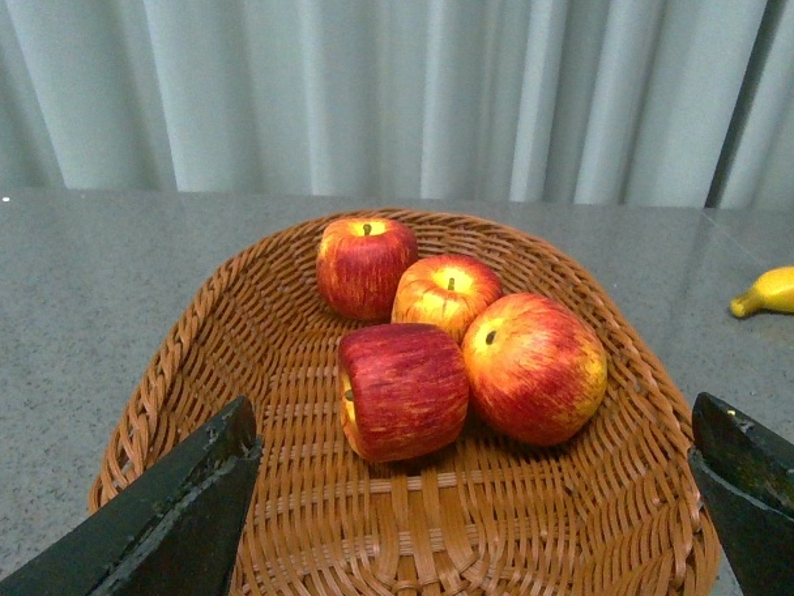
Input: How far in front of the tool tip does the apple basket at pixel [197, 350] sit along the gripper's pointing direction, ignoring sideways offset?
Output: about 0.138 metres
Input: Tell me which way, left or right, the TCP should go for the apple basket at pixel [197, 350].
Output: left
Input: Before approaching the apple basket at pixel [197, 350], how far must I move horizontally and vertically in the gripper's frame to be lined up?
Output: left 0.121 metres and down 0.089 metres
